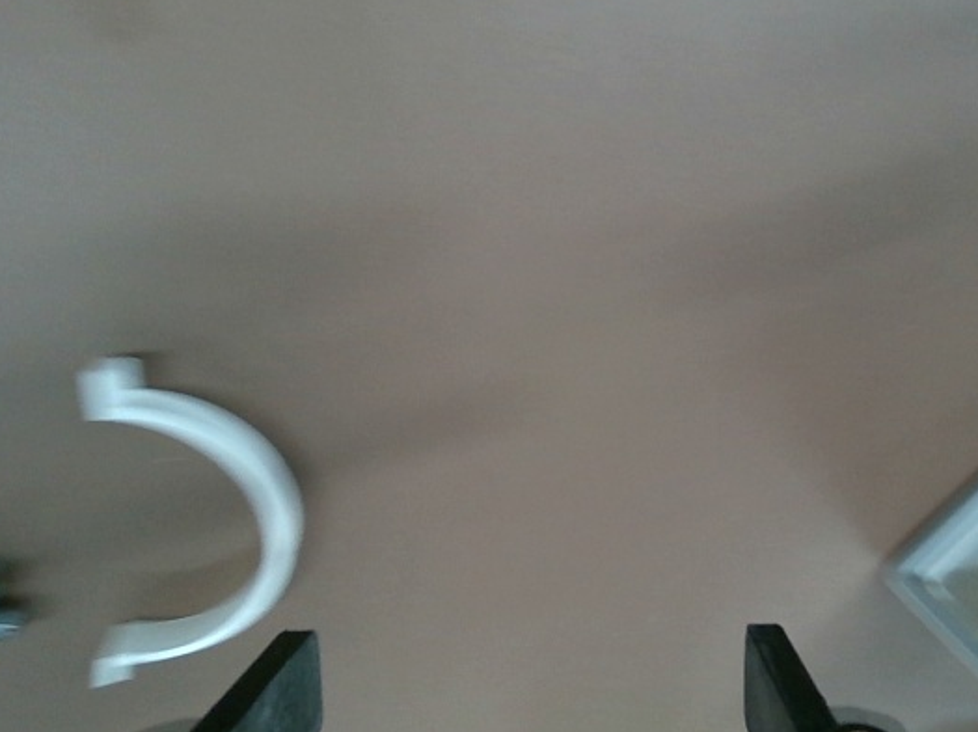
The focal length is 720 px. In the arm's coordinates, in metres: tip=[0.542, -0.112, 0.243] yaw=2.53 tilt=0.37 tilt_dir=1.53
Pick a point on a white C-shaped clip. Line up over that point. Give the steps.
White C-shaped clip: at (114, 395)
Going straight down, the gripper lands at: (466, 310)
Error right in the picture ≈ -0.179 m
Error up in the picture ≈ -0.027 m
Picture right, in the arm's axes = (cos(yaw), sin(yaw)) = (cos(2.53), sin(2.53)) = (-0.819, 0.574)
Picture up, in the arm's axes = (-sin(yaw), cos(yaw)) = (-0.574, -0.819)
Move = error right × picture right + error up × picture up = -0.179 × (-0.819, 0.574) + (-0.027) × (-0.574, -0.819) = (0.162, -0.081) m
New position = tip + move = (0.542, -0.112) + (0.162, -0.081) = (0.704, -0.193) m
Length of the move = √(0.162² + (-0.081)²) = 0.181 m
Already lined up (within 0.02 m)? 0.181 ≥ 0.02, so no
